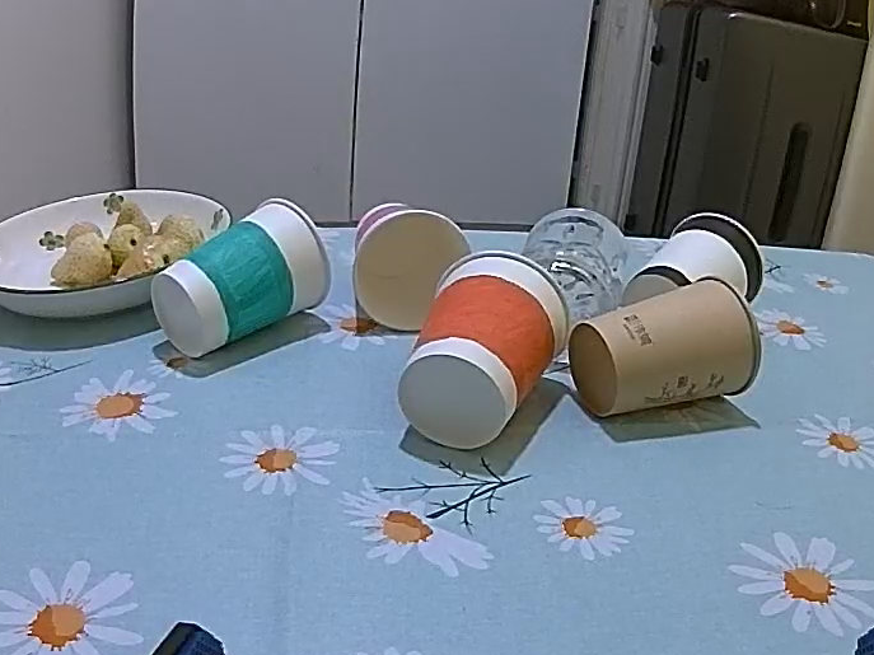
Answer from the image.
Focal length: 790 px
If the orange-banded cup near (x=494, y=328) had been mistakenly moved to exactly where the teal-banded cup near (x=261, y=271) is, which way would it need to go back in the image, right or left?
Answer:
Right
If the teal-banded cup near (x=261, y=271) were turned to face the orange-banded cup near (x=494, y=328), would it be facing to the left or right in the photo?
Answer:
Right
